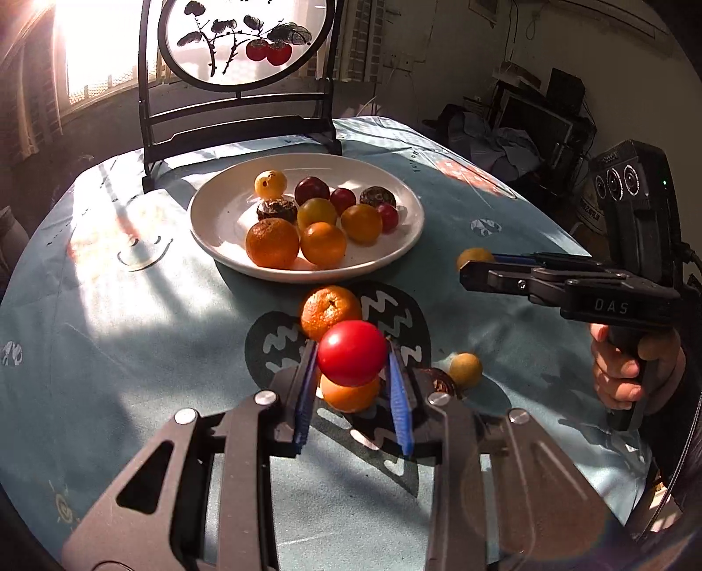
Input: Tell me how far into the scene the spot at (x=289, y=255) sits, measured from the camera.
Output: about 0.22 m
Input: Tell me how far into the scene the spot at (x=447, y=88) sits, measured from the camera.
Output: about 1.14 m
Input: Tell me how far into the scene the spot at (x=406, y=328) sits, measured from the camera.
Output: about 0.22 m
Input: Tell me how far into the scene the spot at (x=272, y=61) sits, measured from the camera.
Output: about 0.34 m
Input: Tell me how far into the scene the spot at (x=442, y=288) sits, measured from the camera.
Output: about 0.25 m
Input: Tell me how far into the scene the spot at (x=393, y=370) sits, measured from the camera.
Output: about 0.10 m
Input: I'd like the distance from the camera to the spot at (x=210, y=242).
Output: about 0.23 m
